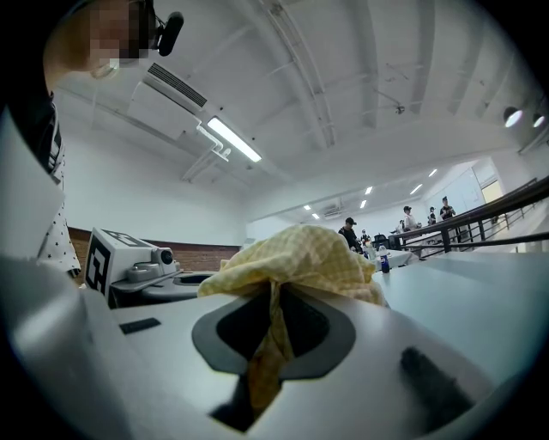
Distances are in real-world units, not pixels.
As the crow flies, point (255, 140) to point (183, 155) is 1.553 m.
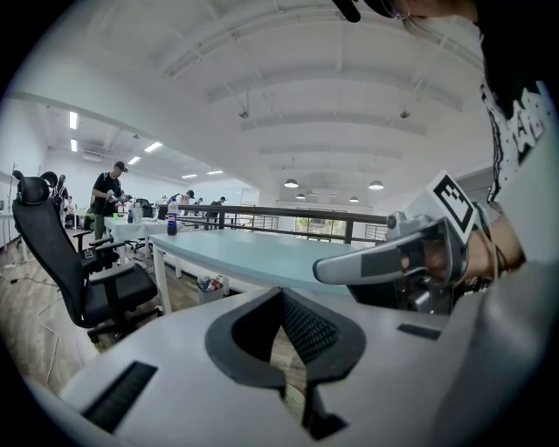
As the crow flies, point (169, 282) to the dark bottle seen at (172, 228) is 1.179 m.
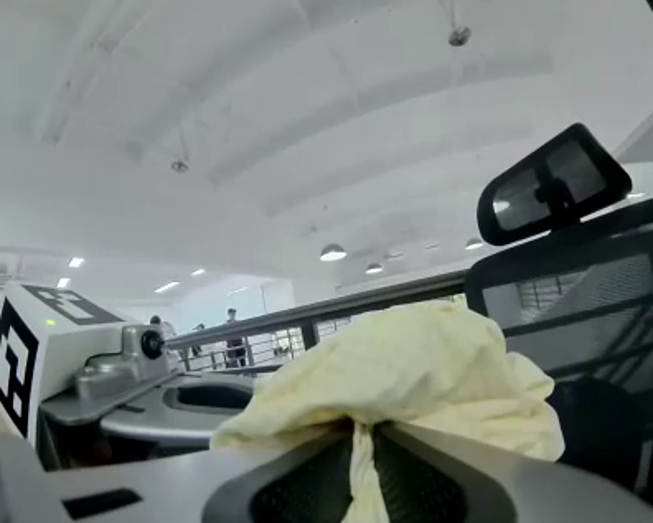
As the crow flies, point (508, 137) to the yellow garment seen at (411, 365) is 5.406 m.
